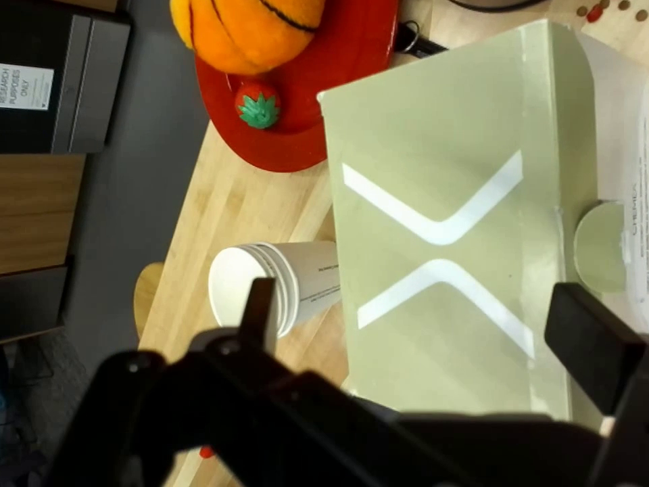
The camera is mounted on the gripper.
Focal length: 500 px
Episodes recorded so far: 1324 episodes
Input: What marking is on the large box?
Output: It has two white bent lines that together look like a split X.
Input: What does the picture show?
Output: A gripper is over a wooden table holding a pale green box, stacked white paper cups, and a red plate with an orange plush and a small strawberry-like item.
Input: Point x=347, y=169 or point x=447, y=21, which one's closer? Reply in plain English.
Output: Point x=347, y=169 is the nearer one.
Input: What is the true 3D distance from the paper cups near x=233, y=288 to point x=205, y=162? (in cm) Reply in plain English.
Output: roughly 24.6 cm
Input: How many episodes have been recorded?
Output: 1324 episodes
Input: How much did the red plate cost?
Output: Can't tell from the photo.
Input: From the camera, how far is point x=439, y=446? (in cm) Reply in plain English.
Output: Approximately 8.5 cm.
